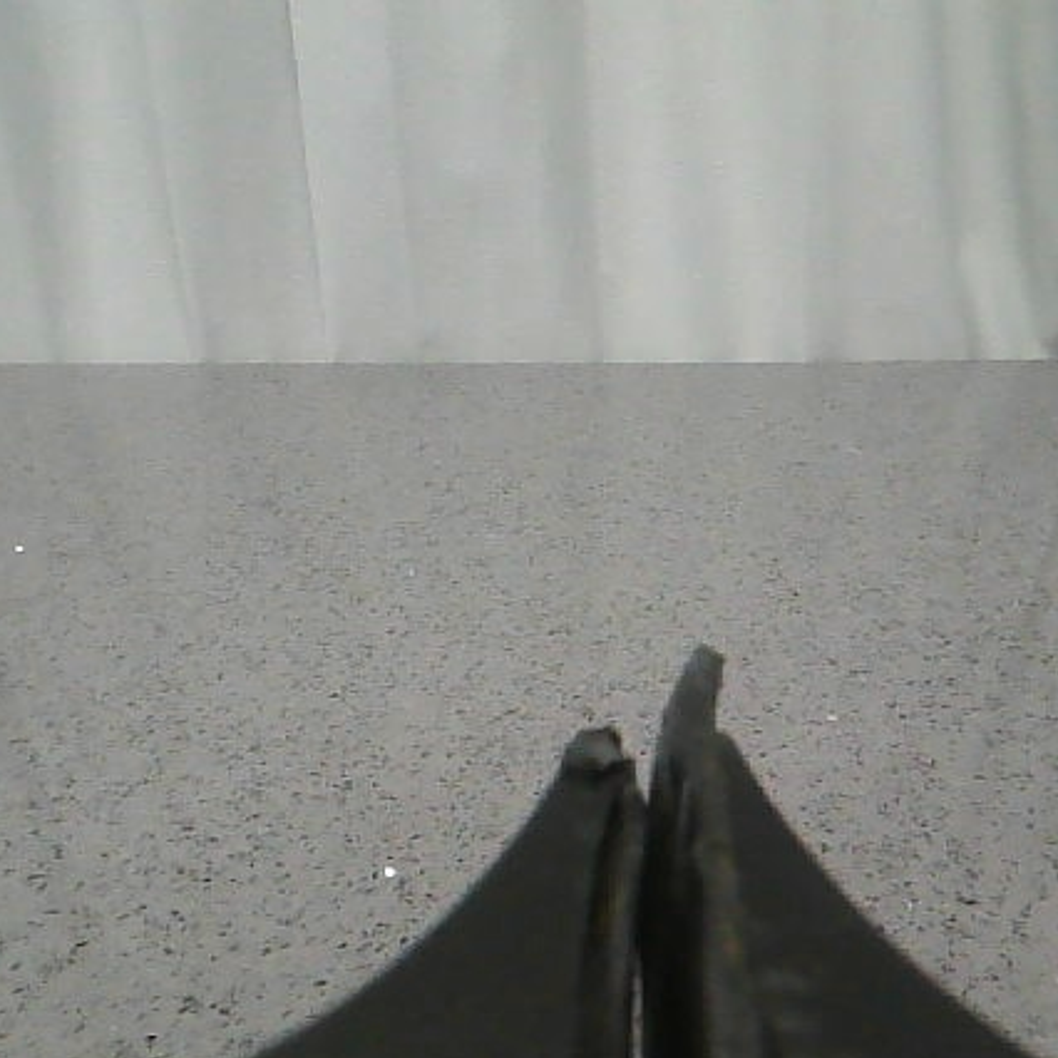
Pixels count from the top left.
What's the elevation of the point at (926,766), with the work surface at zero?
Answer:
around 0.0 inches
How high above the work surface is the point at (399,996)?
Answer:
around 7.6 inches
